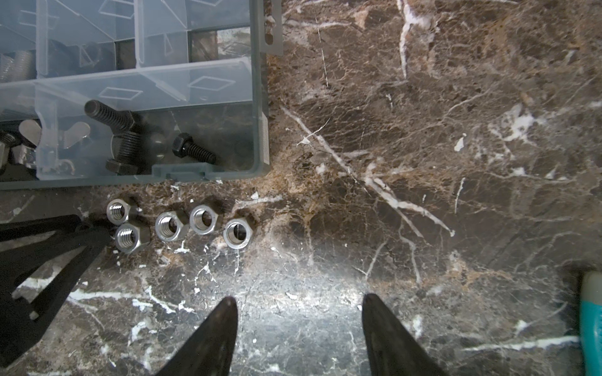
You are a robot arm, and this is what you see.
**Would the silver nut at (205,216) mostly fit inside a crop of the image's left half?**
yes

**If the gripper visits the silver nut at (205,216) and then comes home, is the outward part of the trip rightward as seen from the wrist camera?**
no

